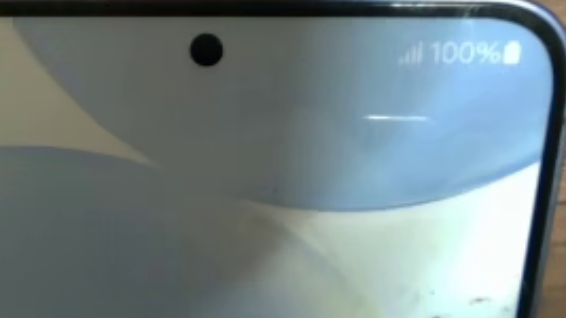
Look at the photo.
[request] Estimate the distance between the camera and the surface at <509, 47>.
a. 75mm
b. 337mm
c. 159mm
[reply] a
[request] Depth reading at the surface at <104, 96>?
a. 73mm
b. 151mm
[reply] a
[request] Using depth, how far is the surface at <181, 306> from the surface at <509, 47>?
a. 46mm
b. 24mm
c. 88mm
[reply] a
[request] The surface at <550, 11> to the surface at <100, 109>, how far?
a. 50mm
b. 24mm
[reply] a
[request] Tell me the distance from the camera to the surface at <100, 109>.
a. 226mm
b. 73mm
c. 129mm
[reply] b
